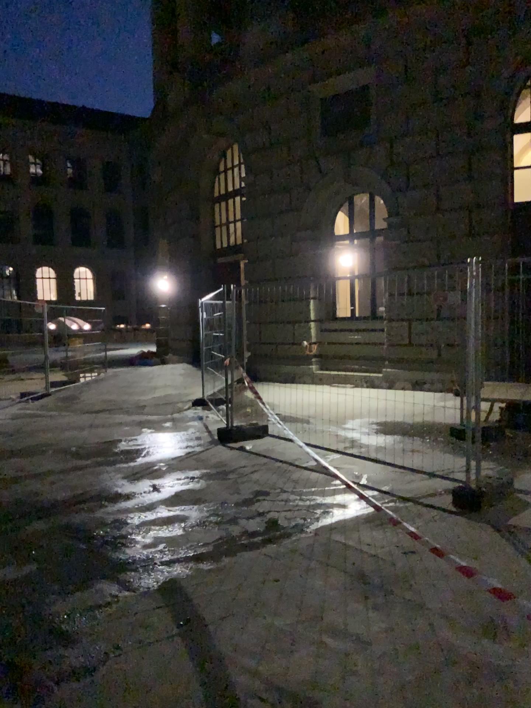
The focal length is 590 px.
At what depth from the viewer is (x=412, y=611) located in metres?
2.94

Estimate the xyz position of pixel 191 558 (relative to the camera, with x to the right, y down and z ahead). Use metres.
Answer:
(-0.45, 1.31, 3.64)

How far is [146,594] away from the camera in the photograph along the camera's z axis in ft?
10.4

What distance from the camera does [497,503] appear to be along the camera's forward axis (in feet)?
14.8

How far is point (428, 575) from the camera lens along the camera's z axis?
338 cm

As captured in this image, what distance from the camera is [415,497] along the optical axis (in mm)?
4750

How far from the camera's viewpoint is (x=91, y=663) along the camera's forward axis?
2.53m

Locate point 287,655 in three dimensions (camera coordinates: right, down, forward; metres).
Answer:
(0.10, 1.35, 2.57)

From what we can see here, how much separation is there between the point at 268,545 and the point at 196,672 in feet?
4.72

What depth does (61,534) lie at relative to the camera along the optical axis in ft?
13.4

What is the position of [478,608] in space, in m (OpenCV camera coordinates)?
(1.07, 1.31, 2.95)

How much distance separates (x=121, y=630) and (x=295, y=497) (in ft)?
7.45

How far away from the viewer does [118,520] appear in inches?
171

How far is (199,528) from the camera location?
4.18m
